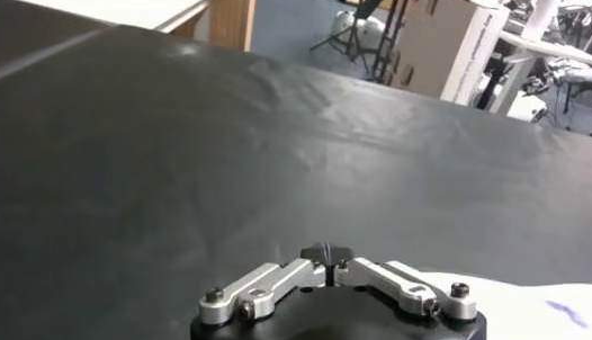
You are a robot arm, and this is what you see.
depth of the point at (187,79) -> roughly 0.456 meters
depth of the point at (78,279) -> roughly 0.216 meters
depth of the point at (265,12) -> roughly 4.171 meters
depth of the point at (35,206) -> roughly 0.253 meters
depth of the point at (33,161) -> roughly 0.288 meters
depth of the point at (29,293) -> roughly 0.204 meters
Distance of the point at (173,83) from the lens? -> roughly 0.438 meters
